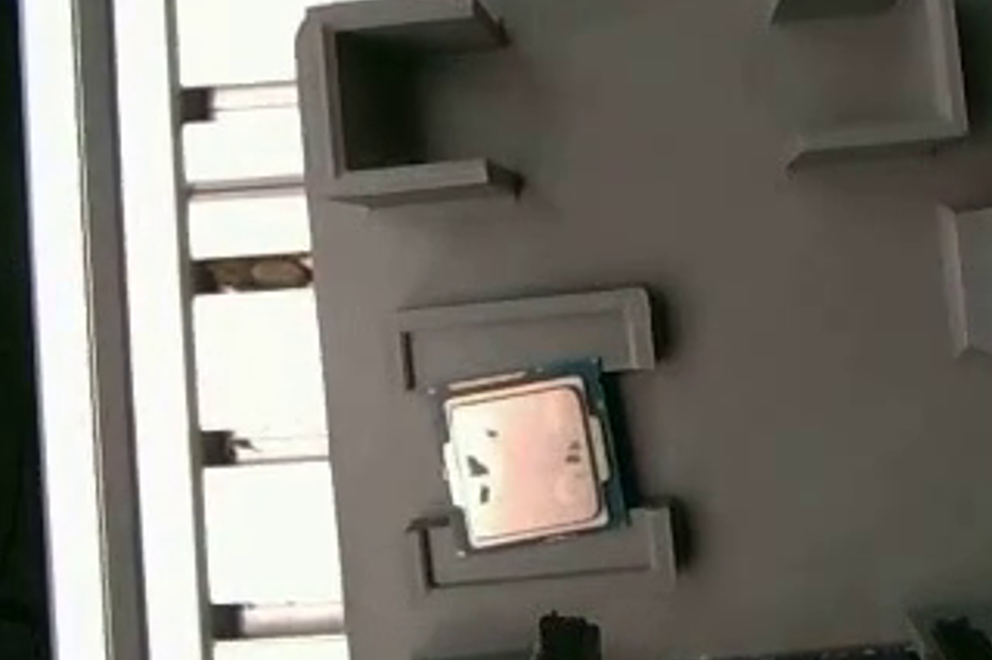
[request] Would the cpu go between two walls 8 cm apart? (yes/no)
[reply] Yes
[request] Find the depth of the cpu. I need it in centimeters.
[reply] 26.2 cm
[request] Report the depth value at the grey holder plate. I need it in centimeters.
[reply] 27.5 cm
